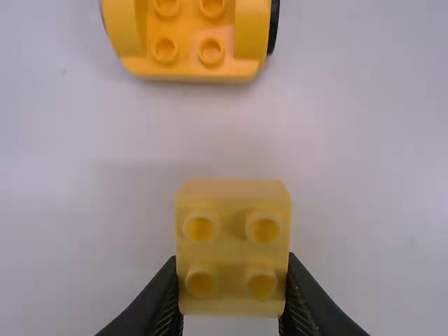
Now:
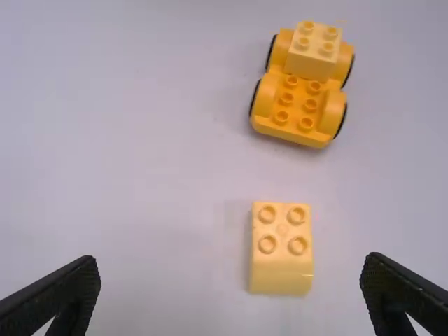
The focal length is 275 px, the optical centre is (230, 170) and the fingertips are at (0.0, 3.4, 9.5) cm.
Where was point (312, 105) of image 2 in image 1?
[214, 4]
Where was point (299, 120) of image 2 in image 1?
[198, 46]
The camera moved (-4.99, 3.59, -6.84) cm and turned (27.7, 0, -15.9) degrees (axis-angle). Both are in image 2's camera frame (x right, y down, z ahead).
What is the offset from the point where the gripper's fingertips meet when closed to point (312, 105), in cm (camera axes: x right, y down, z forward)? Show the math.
Match in image 1: (214, 4)
Lens distortion: small
With the camera's turn undone = (214, 4) rotated by (-27.7, 0, 15.9) degrees = (239, 154)
Parallax in x = 239 - 312 = -73 px
Pixels from centre = 239 - 230 = 9 px
Depth = (focal length * move right - pixels from centre * move ahead) / parallax = (275 * (-4.99) - 9 * (-6.84)) / (-73) = (-1372.25 - (-61.56)) / (-73) = -1310.69 / (-73) = 18.0 cm
Right of the camera = (x - centre x) * depth / focal length = (312 - 230) * 18.0 / 275 = 5.4 cm
Down from the camera = (y - centre y) * depth / focal length = (105 - 170) * 18.0 / 275 = -4.3 cm
From the fingertips = (right, down, depth) - fingertips = (5.4, -4.3, 18.0) - (0.0, 3.4, 9.5) = (5.4, -7.7, 8.5) cm
Between the fingers? no
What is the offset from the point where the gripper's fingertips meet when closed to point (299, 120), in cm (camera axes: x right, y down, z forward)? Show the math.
Match in image 1: (198, 46)
Lens distortion: small
With the camera's turn undone = (198, 46) rotated by (-27.7, 0, 15.9) degrees = (215, 181)
Parallax in x = 215 - 299 = -84 px
Pixels from centre = 215 - 230 = -15 px
Depth = (focal length * move right - pixels from centre * move ahead) / parallax = (275 * (-4.99) - (-15) * (-6.84)) / (-84) = (-1372.25 - 102.6) / (-84) = -1474.85 / (-84) = 17.6 cm
Right of the camera = (x - centre x) * depth / focal length = (299 - 230) * 17.6 / 275 = 4.4 cm
Down from the camera = (y - centre y) * depth / focal length = (120 - 170) * 17.6 / 275 = -3.2 cm
From the fingertips = (right, down, depth) - fingertips = (4.4, -3.2, 17.6) - (0.0, 3.4, 9.5) = (4.4, -6.6, 8.1) cm
Between the fingers? no
